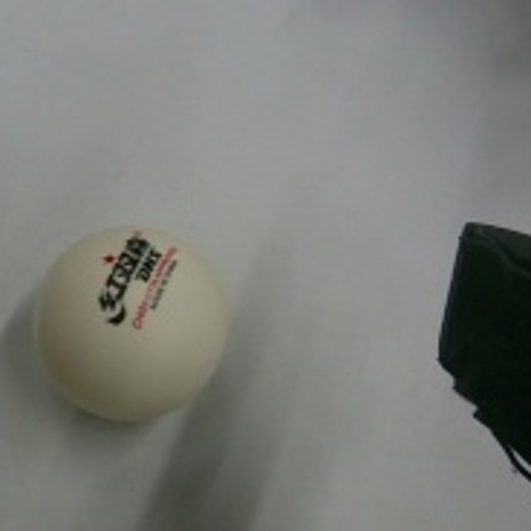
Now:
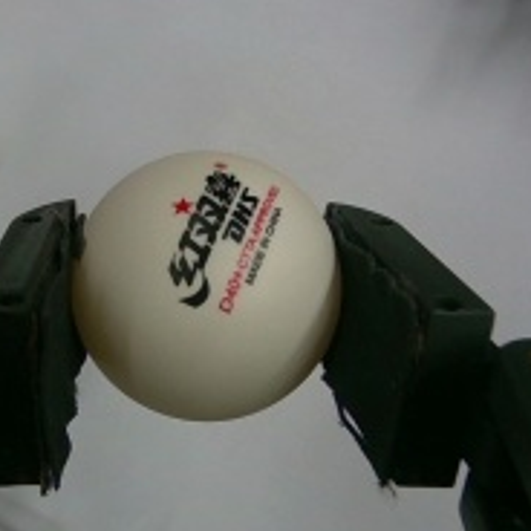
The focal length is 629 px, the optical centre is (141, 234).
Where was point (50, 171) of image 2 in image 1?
out of view
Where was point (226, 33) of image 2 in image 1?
[93, 110]
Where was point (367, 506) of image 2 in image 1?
out of view
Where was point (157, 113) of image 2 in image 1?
out of view
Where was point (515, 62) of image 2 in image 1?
out of view
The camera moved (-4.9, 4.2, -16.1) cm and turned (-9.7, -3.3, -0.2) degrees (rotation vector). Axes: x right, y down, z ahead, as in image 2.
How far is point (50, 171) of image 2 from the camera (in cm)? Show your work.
In image 1: out of view, so can't triangulate
Depth by eye ≈ 30.6 cm
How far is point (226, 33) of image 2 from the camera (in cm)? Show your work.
In image 1: (93, 110)
Lens distortion: small
Without the rotation = (93, 110) rotated by (9.7, 3.3, 0.2) degrees = (129, -5)
Disparity in x = 129 - 226 = -97 px
Pixels from centre = 129 - 141 = -12 px
Depth = (focal length × move right - pixels from centre × move ahead) / disparity = (629 × (-4.9) - (-12) × (-16.1)) / (-97) = (-3082.1 - 193.2) / (-97) = -3275.3 / (-97) = 33.8 cm
